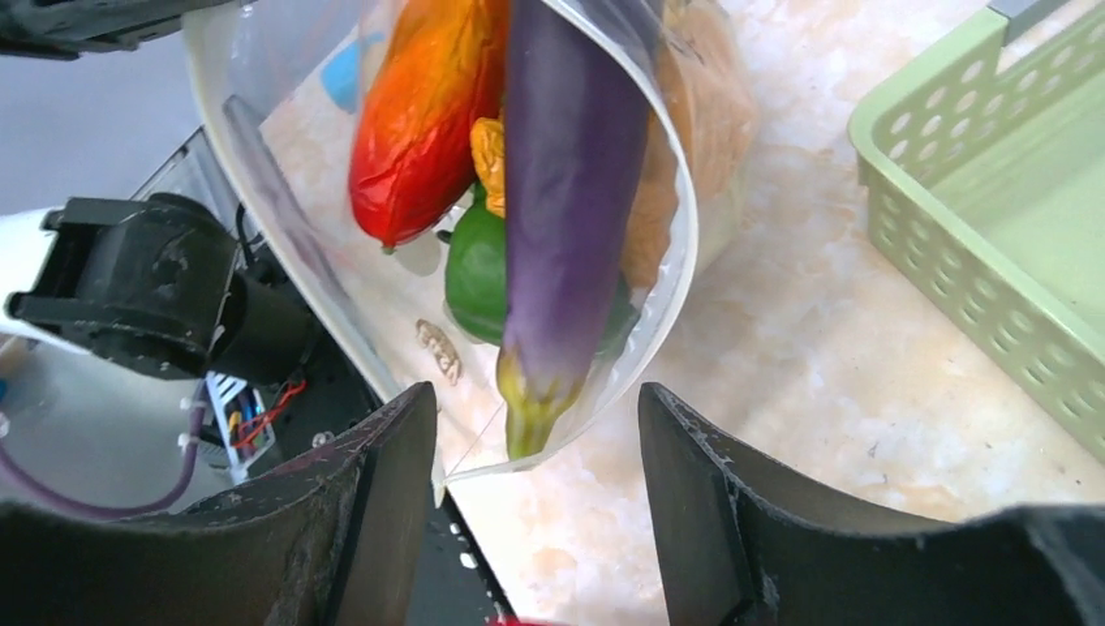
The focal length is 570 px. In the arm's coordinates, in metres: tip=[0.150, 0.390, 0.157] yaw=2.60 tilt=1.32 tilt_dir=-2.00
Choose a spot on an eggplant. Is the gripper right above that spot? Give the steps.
Eggplant: at (577, 104)
Going straight down, the gripper lands at: (585, 424)
Error right in the picture ≈ 0.020 m
Error up in the picture ≈ 0.077 m
Picture right, in the arm's axes = (cos(yaw), sin(yaw)) = (cos(2.60), sin(2.60)) = (-0.857, 0.516)
Picture up, in the arm's axes = (-sin(yaw), cos(yaw)) = (-0.516, -0.857)
Move = error right × picture right + error up × picture up = 0.020 × (-0.857, 0.516) + 0.077 × (-0.516, -0.857) = (-0.057, -0.056) m
New position = tip + move = (0.150, 0.390) + (-0.057, -0.056) = (0.093, 0.334) m
Length of the move = √((-0.057)² + (-0.056)²) = 0.080 m
Lined up (within 0.02 m)? 0.080 ≥ 0.02, so no
